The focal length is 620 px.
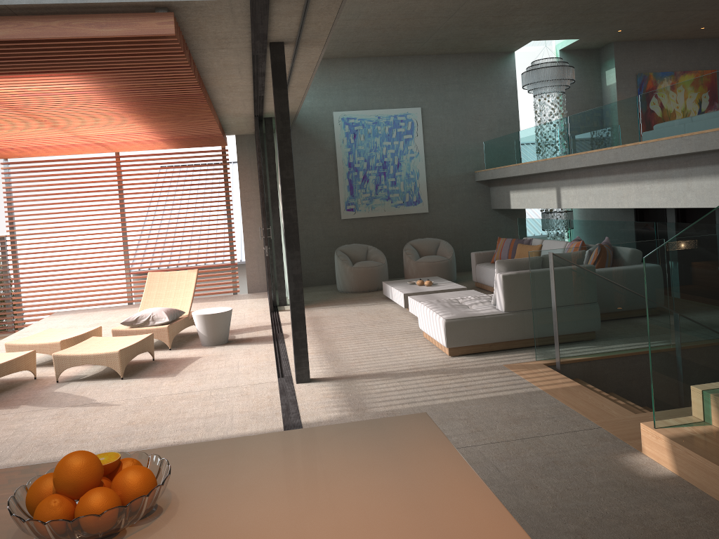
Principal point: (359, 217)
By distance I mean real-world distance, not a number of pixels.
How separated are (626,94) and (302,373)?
9740 mm

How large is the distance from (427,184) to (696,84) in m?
6.24

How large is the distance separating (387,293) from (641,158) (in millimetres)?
4115

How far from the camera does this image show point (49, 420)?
494 centimetres

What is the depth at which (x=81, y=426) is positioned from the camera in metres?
4.74

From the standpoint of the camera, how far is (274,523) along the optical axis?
1.24 metres

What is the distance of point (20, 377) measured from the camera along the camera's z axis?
253 inches

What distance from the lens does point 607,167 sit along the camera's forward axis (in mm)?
8188

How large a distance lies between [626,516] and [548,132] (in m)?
7.43

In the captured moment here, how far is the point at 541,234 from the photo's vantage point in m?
11.4

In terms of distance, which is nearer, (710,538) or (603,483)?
(710,538)

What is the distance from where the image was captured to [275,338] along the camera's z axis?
7297 mm

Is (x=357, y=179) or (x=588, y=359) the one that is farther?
(x=357, y=179)

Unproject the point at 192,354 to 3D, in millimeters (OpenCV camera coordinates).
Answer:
(-1859, 1525, 6889)

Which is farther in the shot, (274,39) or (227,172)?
(227,172)

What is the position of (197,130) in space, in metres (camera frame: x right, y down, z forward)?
(-2.37, -1.28, 9.10)

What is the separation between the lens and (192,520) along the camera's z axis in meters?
1.28

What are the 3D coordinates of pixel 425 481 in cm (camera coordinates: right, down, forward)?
(15, 58, 137)

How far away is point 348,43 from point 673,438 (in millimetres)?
8856

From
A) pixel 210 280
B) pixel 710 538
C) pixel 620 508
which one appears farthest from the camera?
pixel 210 280

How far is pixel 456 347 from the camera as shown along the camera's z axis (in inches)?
231

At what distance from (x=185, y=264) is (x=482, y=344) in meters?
7.10

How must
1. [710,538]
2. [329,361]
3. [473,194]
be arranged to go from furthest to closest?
[473,194], [329,361], [710,538]
